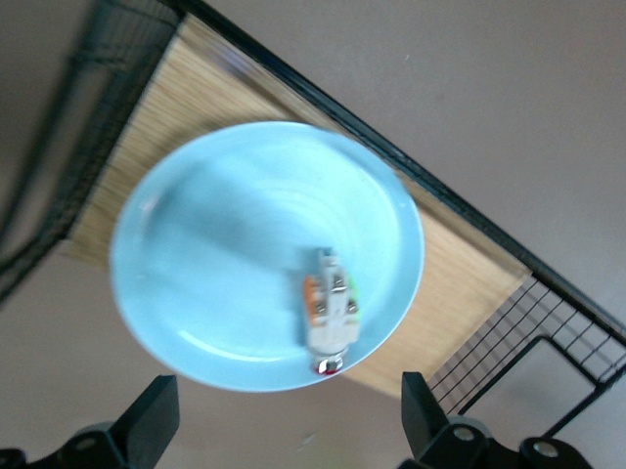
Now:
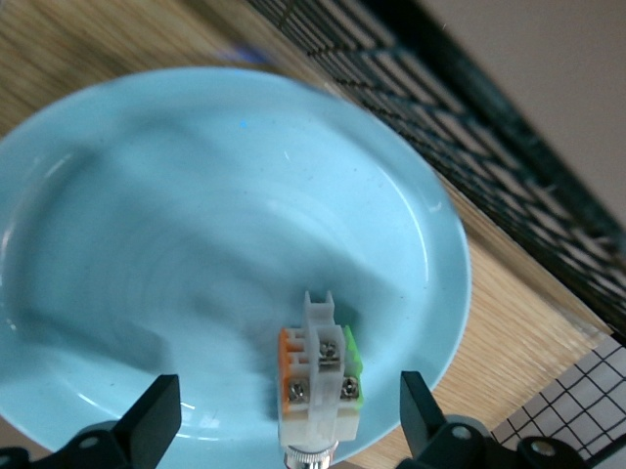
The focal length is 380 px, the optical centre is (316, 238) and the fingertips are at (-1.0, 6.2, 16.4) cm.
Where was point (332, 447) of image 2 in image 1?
[342, 350]
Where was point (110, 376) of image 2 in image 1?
[196, 315]
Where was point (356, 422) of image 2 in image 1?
[356, 329]
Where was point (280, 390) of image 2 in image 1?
[306, 314]
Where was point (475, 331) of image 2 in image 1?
[434, 275]
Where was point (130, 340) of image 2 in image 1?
[209, 288]
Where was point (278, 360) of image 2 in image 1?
[304, 296]
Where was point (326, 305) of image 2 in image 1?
[333, 257]
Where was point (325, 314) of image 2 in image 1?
[333, 262]
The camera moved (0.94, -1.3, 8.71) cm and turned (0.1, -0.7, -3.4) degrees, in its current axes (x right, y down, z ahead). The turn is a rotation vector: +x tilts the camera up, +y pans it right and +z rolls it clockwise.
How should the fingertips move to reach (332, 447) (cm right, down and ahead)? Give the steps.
In image 1: (342, 350)
Lens distortion: small
Corrected for the turn = (342, 350) rotated by (-0.1, 0.7, 3.4) degrees = (340, 352)
Shift in y = 352 − 447 = -95 px
Pixels from centre = 352 − 238 = 114 px
Depth = (focal length × move down − pixels from centre × move ahead) / shift = (380 × (-1.3) − 114 × 8.71) / (-95) = (-494 − 992.94) / (-95) = -1486.94 / (-95) = 15.7 cm
Right of the camera = (x − centre x) × depth / focal length = (332 − 316) × 15.7 / 380 = 0.7 cm
Down from the camera = (y − centre y) × depth / focal length = (447 − 238) × 15.7 / 380 = 8.6 cm
Offset = (right, down, depth) − fingertips = (0.7, 8.6, 15.7) − (-1.0, 6.2, 16.4) = (1.7, 2.4, -0.7) cm
Between the fingers? no
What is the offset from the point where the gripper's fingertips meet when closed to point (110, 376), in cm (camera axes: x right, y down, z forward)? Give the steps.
In image 1: (196, 315)
Lens distortion: small
Corrected for the turn = (196, 315) rotated by (-0.1, 0.7, 3.4) degrees = (197, 308)
Shift in x = 197 − 110 = 87 px
Pixels from centre = 197 − 316 = -119 px
Depth = (focal length × move right − pixels from centre × move ahead) / shift = (380 × 0.94 − (-119) × 8.71) / 87 = (357.2 − (-1036.49)) / 87 = 1393.69 / 87 = 16.0 cm
Right of the camera = (x − centre x) × depth / focal length = (110 − 316) × 16.0 / 380 = -8.7 cm
Down from the camera = (y − centre y) × depth / focal length = (376 − 238) × 16.0 / 380 = 5.8 cm
Offset = (right, down, depth) − fingertips = (-8.7, 5.8, 16.0) − (-1.0, 6.2, 16.4) = (-7.7, -0.4, -0.4) cm
Between the fingers? no
